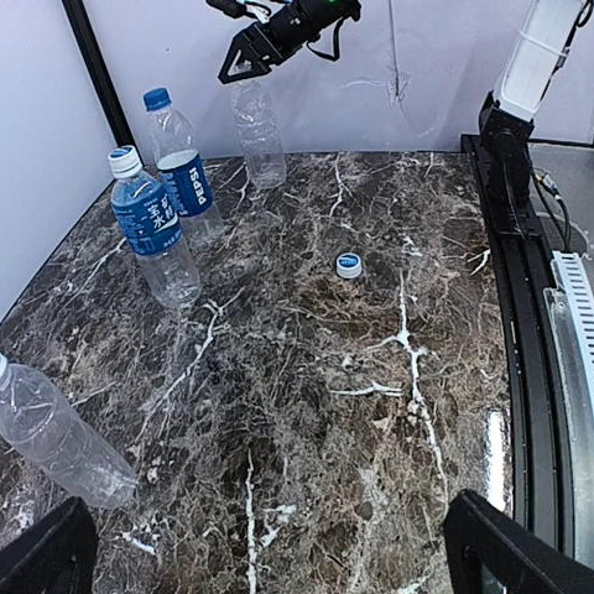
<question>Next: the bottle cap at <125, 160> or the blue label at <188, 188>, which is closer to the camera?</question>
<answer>the bottle cap</answer>
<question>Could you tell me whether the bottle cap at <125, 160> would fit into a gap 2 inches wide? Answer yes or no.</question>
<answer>yes</answer>
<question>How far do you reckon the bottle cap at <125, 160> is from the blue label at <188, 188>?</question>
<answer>14.3 centimeters</answer>
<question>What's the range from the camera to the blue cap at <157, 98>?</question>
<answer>44.7 centimeters</answer>
